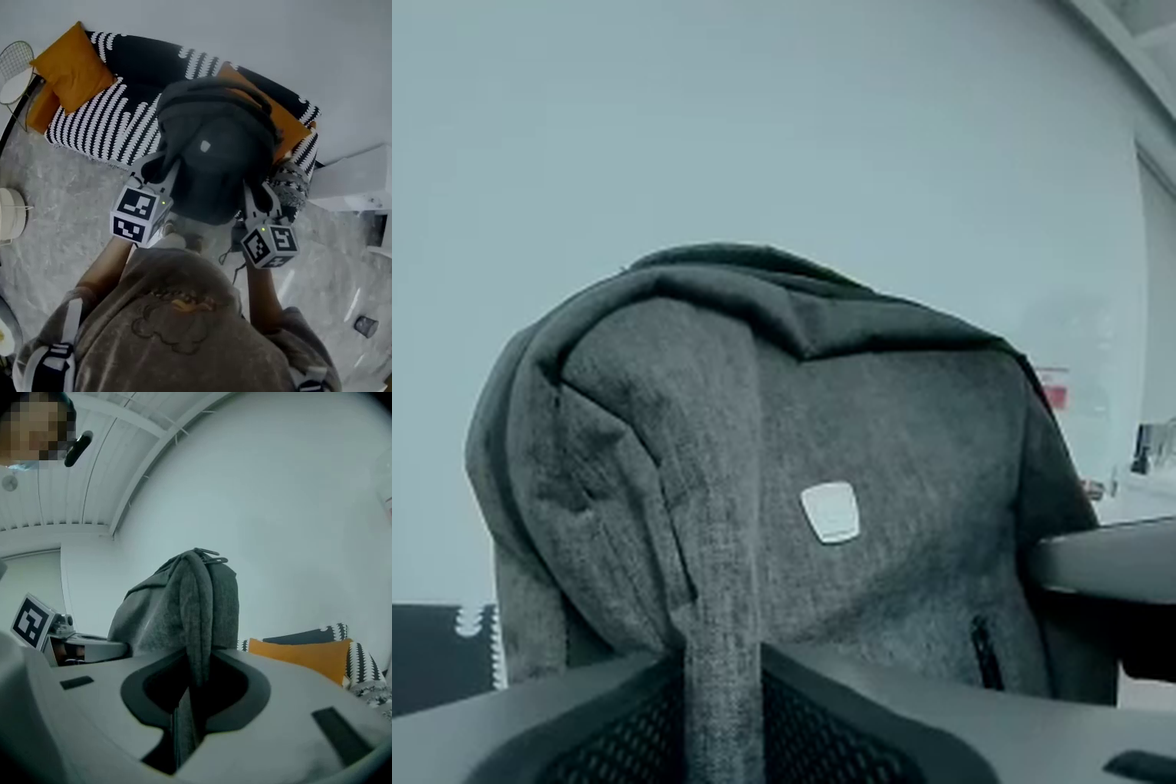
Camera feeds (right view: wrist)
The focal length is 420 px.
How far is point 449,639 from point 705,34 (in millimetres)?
1299

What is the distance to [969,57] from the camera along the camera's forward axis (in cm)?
110.1

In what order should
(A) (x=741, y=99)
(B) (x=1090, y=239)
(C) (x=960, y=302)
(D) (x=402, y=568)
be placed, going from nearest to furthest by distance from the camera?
(D) (x=402, y=568)
(A) (x=741, y=99)
(C) (x=960, y=302)
(B) (x=1090, y=239)

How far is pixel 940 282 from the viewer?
1053mm

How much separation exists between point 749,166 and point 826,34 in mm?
452

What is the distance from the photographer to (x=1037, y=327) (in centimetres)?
102.6

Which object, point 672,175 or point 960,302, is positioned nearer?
point 672,175

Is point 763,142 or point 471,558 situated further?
point 763,142

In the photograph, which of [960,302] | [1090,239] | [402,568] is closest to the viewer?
[402,568]

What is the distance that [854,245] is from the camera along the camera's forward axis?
0.932 m

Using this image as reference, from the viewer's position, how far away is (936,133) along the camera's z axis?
3.399 ft

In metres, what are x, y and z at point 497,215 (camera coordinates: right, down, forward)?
(-0.484, -0.317, 0.608)

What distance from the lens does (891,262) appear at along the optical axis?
0.980m

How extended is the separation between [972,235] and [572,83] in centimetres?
101.6

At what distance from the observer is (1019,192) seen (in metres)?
1.205

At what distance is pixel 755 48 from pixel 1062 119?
1241 mm

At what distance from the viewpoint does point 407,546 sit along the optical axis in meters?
0.554

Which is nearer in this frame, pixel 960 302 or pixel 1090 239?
pixel 960 302

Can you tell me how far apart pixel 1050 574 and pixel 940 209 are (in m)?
1.081

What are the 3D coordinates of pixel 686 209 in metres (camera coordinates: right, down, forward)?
(-0.181, -0.352, 0.765)

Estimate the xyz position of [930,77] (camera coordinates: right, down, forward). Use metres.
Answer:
(0.421, -0.869, 1.027)

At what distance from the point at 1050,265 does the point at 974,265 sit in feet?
1.334

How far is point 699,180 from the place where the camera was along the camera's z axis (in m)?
0.773
